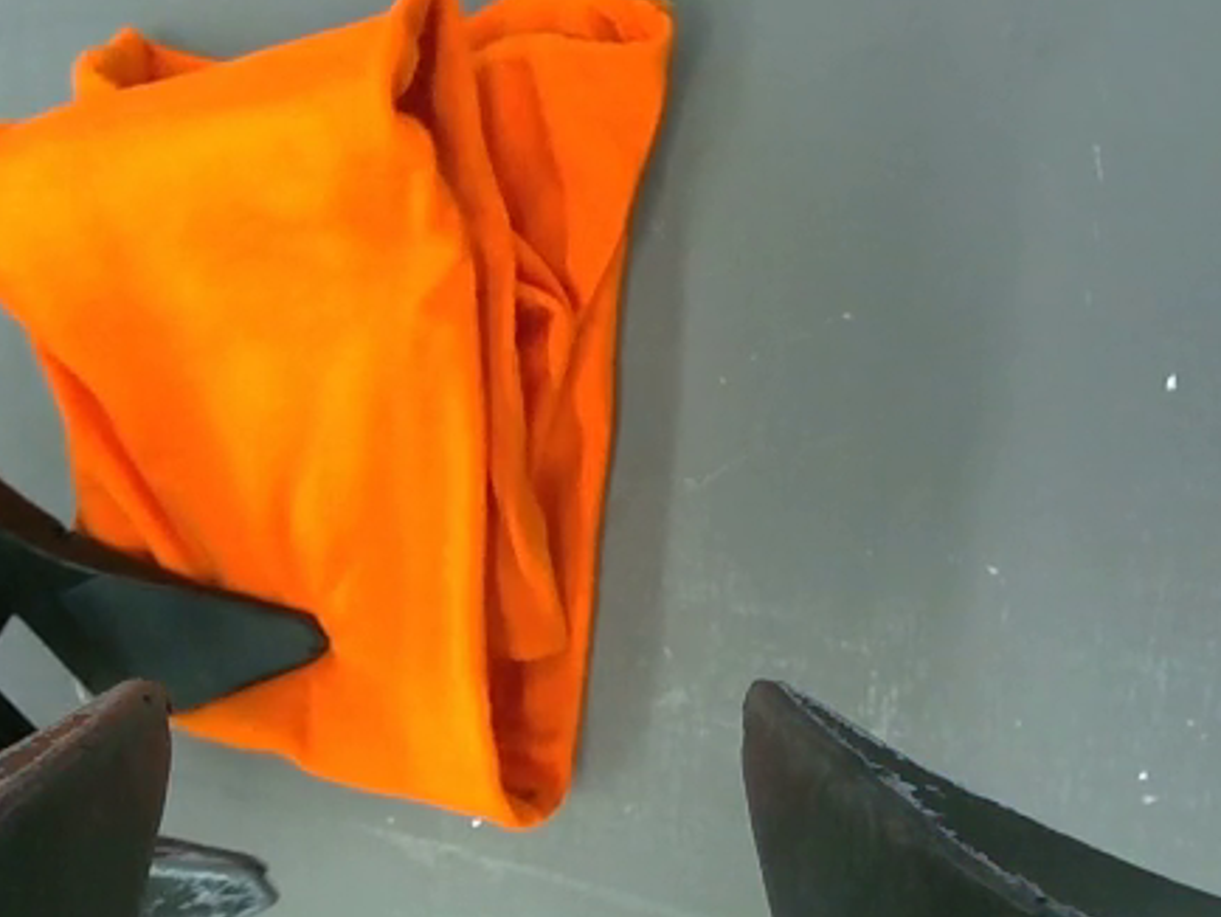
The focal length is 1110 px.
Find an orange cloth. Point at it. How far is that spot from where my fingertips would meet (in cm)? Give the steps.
Where the fingertips would meet: at (453, 705), depth ≈ 14.9 cm
Orange cloth: at (308, 271), depth ≈ 25.3 cm
Forward = object depth − fingertip depth = 25.3 − 14.9 = 10.4 cm
Right of the fingertips ≈ -3.6 cm
Down from the fingertips ≈ -8.5 cm
Straight-line distance = √(forward² + right² + down²) = √(10.4² + (-3.6)² + (-8.5)²) = 13.9 cm
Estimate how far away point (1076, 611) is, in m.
0.238
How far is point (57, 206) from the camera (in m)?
0.261
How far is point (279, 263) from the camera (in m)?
0.254
